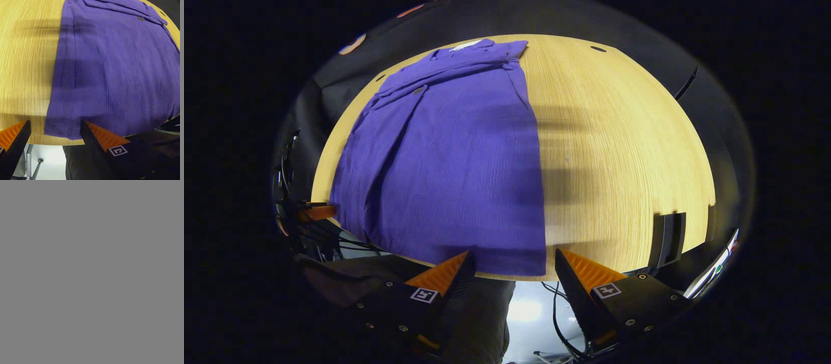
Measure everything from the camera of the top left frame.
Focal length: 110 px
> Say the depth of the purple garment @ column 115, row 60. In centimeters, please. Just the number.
17.4
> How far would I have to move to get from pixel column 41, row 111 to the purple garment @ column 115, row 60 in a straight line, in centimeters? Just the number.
15.1
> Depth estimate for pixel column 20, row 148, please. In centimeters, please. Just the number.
8.2
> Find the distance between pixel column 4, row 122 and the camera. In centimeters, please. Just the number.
12.0
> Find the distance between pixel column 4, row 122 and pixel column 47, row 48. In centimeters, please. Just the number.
15.9
